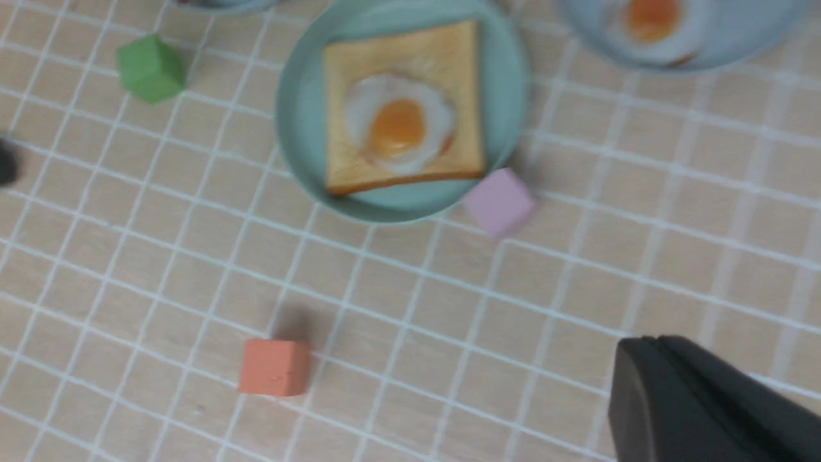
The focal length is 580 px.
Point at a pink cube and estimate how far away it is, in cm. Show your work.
Pixel: (500, 204)
Opposite edges: (481, 180), (520, 226)
Span in the image = sqrt((520 - 481)^2 + (226 - 180)^2) = 60 px
Physical span: about 4.0 cm
Distance = focal length * physical span / span in the image = 580 * 4.0 / 60 = 38.7 cm
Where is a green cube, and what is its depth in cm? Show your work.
Pixel: (152, 72)
Opposite edges: (120, 81), (179, 59)
Span in the image = sqrt((179 - 120)^2 + (81 - 59)^2) = 63 px
Physical span: about 4.9 cm
Distance = focal length * physical span / span in the image = 580 * 4.9 / 63 = 45.1 cm
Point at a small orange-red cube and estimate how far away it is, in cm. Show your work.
Pixel: (278, 358)
Opposite edges: (242, 365), (309, 370)
Span in the image = sqrt((309 - 242)^2 + (370 - 365)^2) = 67 px
Physical span: about 4.6 cm
Distance = focal length * physical span / span in the image = 580 * 4.6 / 67 = 39.8 cm
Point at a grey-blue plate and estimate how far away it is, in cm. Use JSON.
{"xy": [757, 21], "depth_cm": 40.0}
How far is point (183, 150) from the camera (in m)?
0.471
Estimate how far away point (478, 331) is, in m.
0.405
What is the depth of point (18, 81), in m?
0.516
